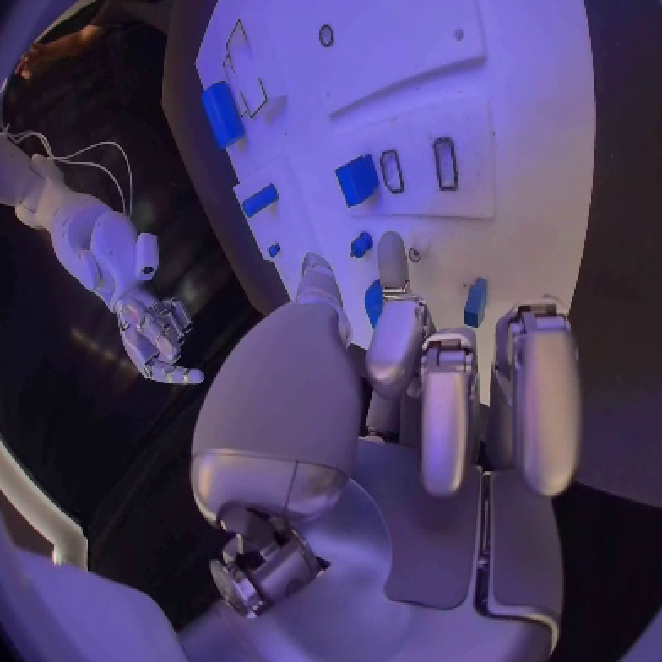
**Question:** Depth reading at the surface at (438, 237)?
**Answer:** 0.141 meters

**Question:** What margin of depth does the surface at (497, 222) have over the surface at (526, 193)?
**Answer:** 0.021 meters

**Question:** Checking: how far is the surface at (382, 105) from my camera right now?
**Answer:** 0.112 meters

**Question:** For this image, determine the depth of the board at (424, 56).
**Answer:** 0.074 meters

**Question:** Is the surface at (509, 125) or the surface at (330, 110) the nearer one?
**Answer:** The surface at (509, 125)

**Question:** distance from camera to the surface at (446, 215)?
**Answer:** 0.121 meters

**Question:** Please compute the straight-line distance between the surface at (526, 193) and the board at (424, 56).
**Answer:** 0.078 meters

